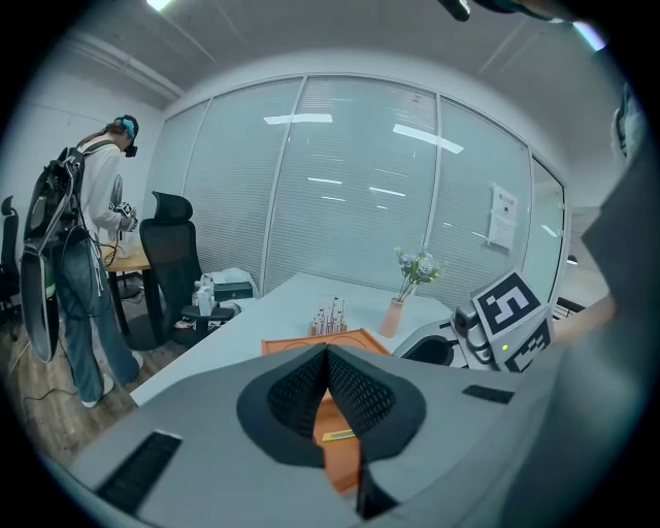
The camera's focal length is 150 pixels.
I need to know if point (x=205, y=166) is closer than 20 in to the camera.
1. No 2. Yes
1. No
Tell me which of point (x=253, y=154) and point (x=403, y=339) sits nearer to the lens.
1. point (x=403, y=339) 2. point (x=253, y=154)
1. point (x=403, y=339)
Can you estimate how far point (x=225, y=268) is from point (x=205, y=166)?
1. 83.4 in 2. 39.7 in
2. 39.7 in
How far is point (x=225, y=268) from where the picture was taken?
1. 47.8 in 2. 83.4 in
1. 47.8 in
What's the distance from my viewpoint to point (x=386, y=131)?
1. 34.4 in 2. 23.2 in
1. 34.4 in
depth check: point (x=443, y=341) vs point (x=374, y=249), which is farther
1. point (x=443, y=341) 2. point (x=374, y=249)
2. point (x=374, y=249)
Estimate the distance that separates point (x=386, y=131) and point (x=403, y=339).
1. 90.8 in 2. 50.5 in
2. 50.5 in
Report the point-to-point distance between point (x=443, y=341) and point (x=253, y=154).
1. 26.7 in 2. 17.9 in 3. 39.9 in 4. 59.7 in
4. 59.7 in
